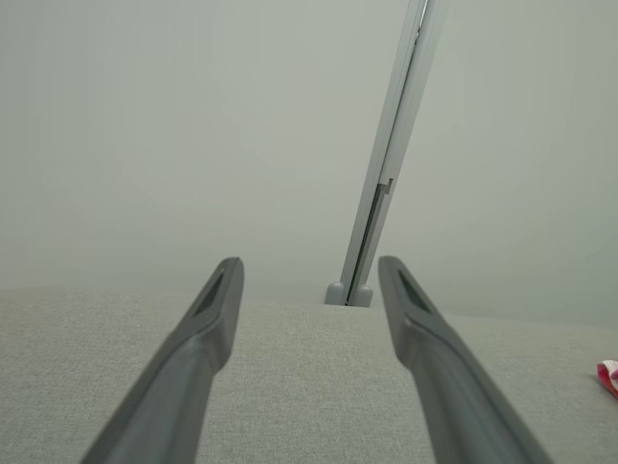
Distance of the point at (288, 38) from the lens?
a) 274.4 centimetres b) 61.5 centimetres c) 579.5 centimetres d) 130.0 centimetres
b
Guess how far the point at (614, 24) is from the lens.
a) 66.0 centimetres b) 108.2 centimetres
a
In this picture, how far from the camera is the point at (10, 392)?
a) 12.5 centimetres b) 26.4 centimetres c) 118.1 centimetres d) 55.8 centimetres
b
